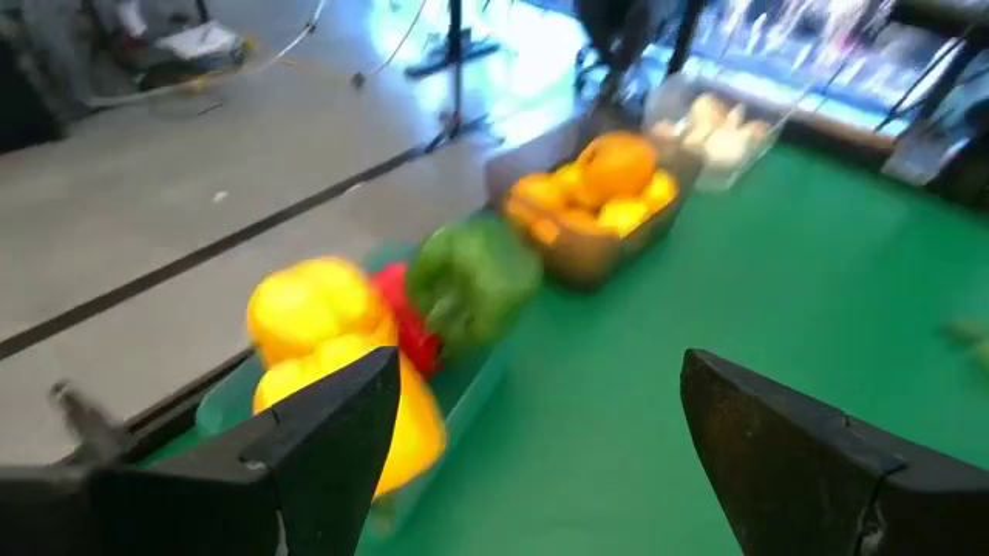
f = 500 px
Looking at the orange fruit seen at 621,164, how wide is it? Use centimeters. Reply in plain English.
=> Best guess: 7.2 centimeters.
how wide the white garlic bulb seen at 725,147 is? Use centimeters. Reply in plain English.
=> My estimate is 5.1 centimeters.
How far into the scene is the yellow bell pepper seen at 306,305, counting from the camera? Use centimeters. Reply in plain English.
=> 26.9 centimeters from the camera.
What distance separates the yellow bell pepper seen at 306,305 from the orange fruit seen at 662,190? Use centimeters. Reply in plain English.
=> roughly 35.4 centimeters
